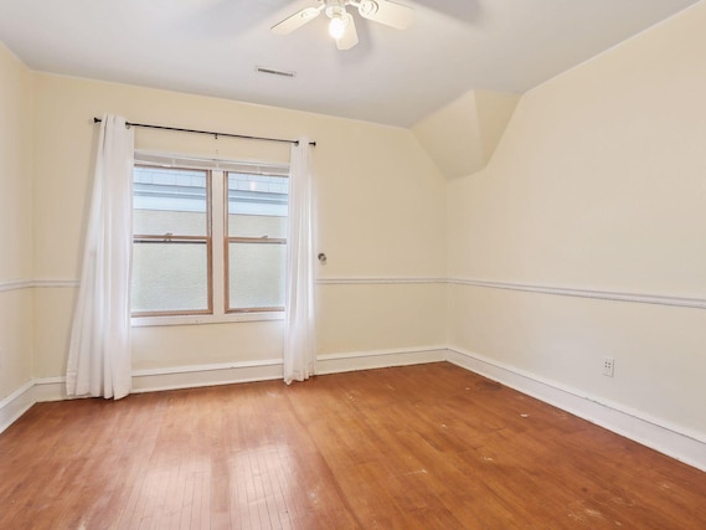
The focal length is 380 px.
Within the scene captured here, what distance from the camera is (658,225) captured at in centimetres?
214

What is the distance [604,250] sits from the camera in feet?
8.01

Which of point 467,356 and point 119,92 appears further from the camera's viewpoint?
point 467,356

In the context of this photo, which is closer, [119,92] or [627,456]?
[627,456]

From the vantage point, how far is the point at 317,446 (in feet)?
7.36

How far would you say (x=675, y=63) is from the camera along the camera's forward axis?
2031 mm

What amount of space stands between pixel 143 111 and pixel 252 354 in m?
2.21

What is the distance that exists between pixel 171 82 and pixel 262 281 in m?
1.76

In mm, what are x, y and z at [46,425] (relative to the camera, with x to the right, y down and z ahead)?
(-2000, 1047, 2549)

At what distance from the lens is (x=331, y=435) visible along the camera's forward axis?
2378 mm

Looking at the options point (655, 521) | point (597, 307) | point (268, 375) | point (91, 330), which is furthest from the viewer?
point (268, 375)

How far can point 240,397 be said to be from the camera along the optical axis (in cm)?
303

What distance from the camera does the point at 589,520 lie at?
61.4 inches

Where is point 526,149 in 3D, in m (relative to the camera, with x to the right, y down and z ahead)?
(1.43, -0.95, 3.04)

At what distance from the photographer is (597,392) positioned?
249 cm

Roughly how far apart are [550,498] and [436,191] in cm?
299

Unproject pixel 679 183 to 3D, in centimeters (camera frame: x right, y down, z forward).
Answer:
(182, -46, 203)

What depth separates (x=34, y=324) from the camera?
2.95 metres

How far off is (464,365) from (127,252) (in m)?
3.20

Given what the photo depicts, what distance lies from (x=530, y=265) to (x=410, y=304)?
4.36 feet

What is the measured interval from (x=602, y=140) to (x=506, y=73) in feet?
2.72

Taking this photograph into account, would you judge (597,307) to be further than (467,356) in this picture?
No

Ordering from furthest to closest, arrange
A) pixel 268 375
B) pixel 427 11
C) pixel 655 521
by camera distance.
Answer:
pixel 268 375 → pixel 427 11 → pixel 655 521
